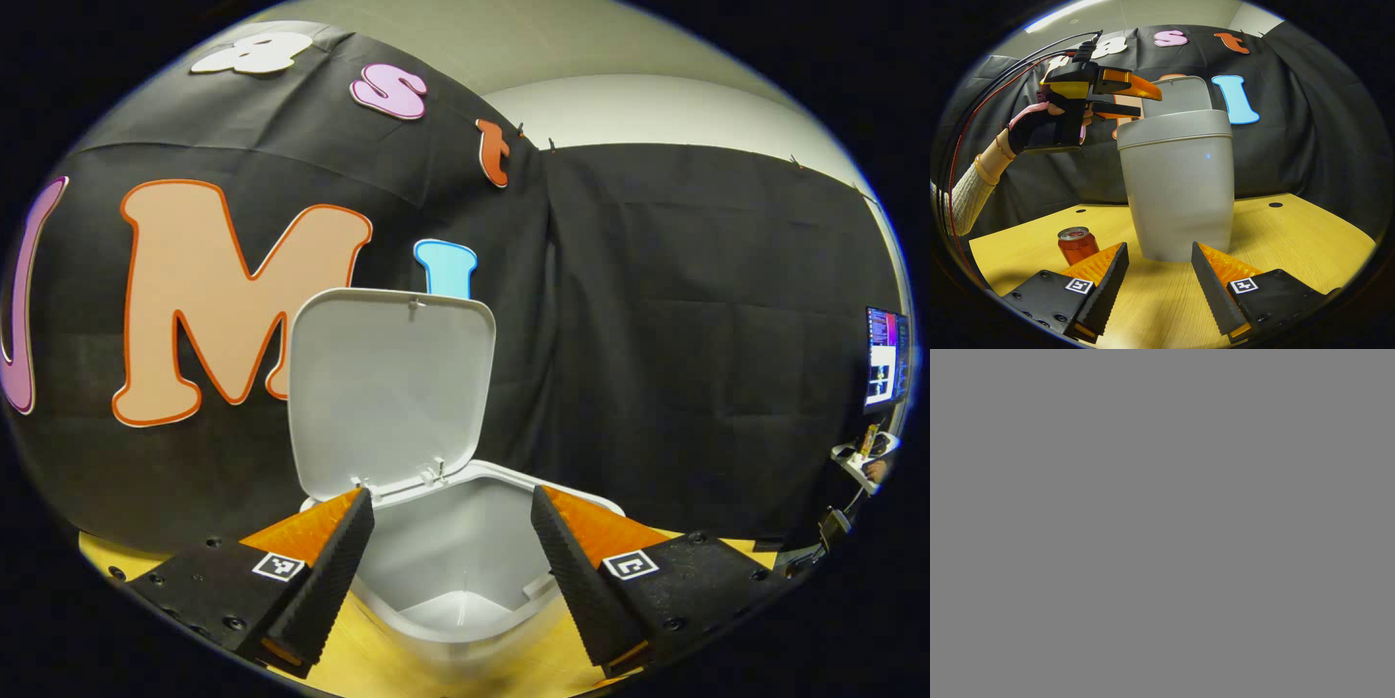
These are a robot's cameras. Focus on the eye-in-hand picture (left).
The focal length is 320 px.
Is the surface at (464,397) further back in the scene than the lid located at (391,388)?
Yes
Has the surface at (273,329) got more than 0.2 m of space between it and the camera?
Yes
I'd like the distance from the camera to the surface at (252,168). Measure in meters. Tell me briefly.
Estimated at 0.246 m.
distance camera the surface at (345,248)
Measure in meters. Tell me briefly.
I'd say 0.361 m.
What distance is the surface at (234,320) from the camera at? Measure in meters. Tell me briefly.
0.265 m, roughly.
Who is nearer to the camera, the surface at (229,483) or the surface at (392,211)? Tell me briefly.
That would be the surface at (229,483).
